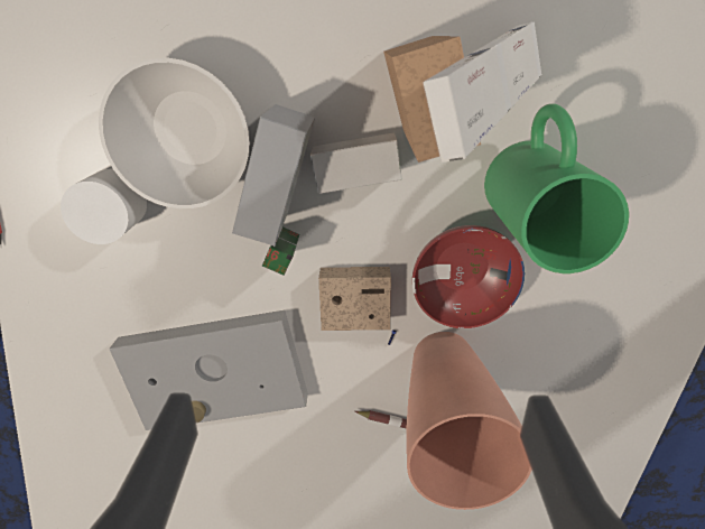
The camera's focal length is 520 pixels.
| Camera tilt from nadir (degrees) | 24 |
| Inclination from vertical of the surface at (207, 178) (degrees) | 38 |
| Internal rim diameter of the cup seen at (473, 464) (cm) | 9 |
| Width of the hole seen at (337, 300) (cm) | 1 |
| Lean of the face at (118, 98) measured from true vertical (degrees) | 18 |
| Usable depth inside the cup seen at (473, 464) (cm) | 14 |
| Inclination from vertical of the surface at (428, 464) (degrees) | 6 |
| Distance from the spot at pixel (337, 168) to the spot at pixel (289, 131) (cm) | 6 |
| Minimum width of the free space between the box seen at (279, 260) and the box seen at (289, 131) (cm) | 1 |
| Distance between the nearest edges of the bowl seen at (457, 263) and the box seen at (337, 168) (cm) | 6 |
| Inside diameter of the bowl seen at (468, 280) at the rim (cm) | 9 |
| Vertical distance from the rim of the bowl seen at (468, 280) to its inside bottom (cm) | 3 |
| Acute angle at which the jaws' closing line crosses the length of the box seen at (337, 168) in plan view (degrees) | 10 |
